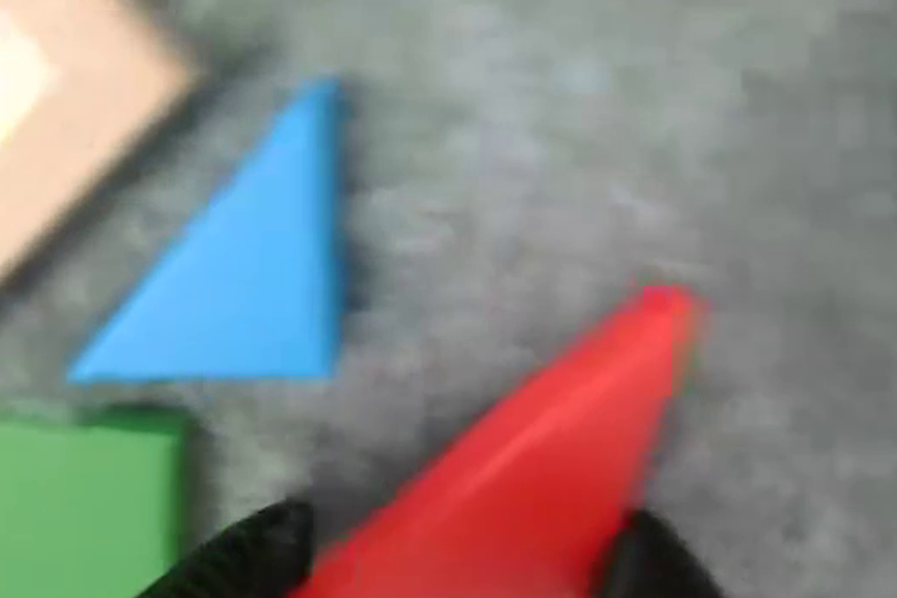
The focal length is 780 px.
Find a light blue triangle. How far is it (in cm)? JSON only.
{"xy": [240, 300], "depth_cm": 9.0}
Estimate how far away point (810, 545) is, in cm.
10.9
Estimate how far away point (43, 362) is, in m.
0.104
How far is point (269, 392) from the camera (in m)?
0.105
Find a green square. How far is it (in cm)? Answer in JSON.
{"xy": [52, 521], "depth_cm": 10.9}
